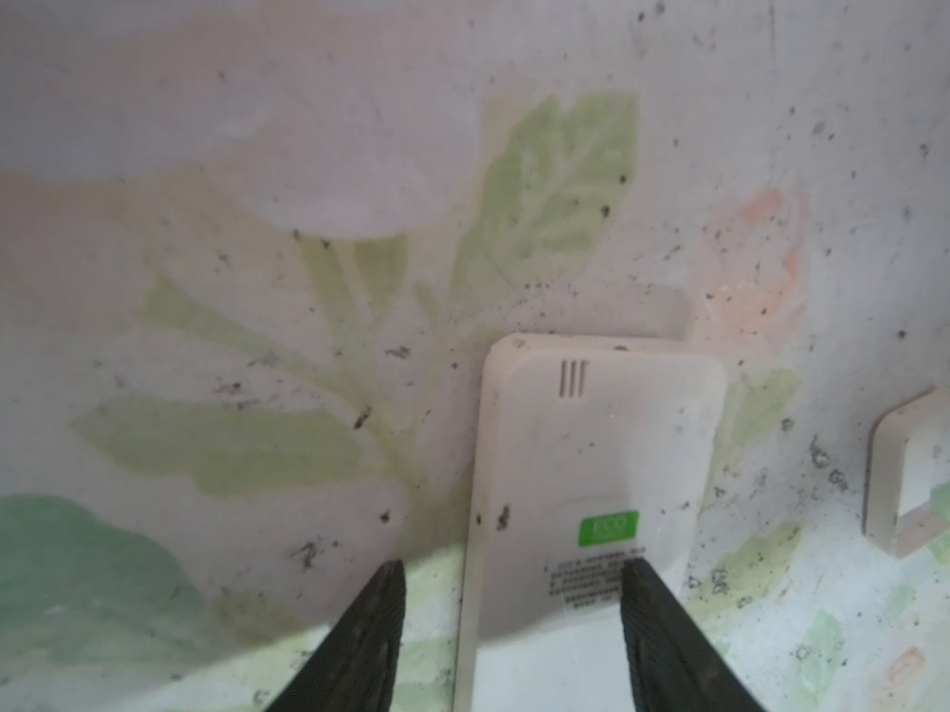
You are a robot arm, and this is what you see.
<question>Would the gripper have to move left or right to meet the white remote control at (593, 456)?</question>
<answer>Right</answer>
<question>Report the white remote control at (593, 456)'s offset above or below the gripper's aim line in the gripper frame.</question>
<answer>1.2 inches up</answer>
